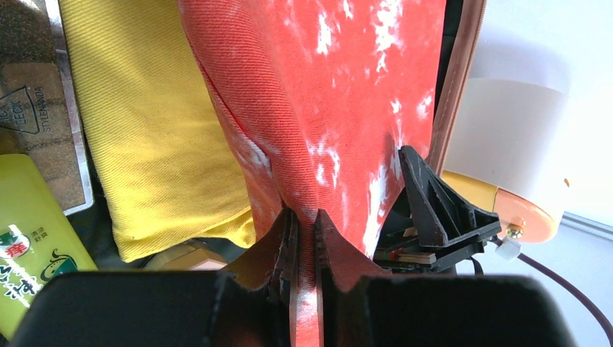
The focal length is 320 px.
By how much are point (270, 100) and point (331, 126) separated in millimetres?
78

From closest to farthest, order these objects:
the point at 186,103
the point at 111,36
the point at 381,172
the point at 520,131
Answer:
the point at 111,36
the point at 186,103
the point at 381,172
the point at 520,131

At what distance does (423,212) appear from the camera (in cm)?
25.3

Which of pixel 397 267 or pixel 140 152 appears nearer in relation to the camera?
pixel 140 152

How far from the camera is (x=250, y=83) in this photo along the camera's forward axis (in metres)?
0.107

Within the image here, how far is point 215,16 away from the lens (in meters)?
0.097

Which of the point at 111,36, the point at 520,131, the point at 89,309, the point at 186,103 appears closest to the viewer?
the point at 89,309

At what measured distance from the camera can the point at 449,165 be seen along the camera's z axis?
45.4 centimetres

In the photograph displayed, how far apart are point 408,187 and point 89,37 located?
0.226m

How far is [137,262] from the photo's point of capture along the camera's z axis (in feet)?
0.699

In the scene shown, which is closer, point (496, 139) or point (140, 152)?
point (140, 152)

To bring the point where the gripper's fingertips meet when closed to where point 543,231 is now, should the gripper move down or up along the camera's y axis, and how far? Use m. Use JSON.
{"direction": "down", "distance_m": 0.055}

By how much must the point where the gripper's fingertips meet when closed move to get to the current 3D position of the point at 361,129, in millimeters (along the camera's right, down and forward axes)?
(35, -52, 64)

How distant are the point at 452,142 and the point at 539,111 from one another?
119 millimetres

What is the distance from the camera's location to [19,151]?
0.142 m

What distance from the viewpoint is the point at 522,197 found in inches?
16.69

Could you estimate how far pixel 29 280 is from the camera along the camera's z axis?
0.134m

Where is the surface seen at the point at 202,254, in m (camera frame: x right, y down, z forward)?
(-0.082, 0.056, 0.237)

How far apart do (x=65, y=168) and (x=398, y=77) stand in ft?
0.755

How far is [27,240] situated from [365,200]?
0.180 meters

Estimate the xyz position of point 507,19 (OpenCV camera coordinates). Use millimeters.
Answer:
(287, -236, 456)

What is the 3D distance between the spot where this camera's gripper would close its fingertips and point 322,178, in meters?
0.034

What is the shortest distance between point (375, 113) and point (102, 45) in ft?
0.549

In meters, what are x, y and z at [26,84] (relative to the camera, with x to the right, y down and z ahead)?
(-0.122, -0.041, 0.134)

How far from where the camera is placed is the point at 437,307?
0.104 feet

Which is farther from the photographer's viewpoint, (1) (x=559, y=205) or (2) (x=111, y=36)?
(1) (x=559, y=205)

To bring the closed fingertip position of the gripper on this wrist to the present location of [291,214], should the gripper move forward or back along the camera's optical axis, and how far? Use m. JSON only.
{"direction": "back", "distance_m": 0.021}
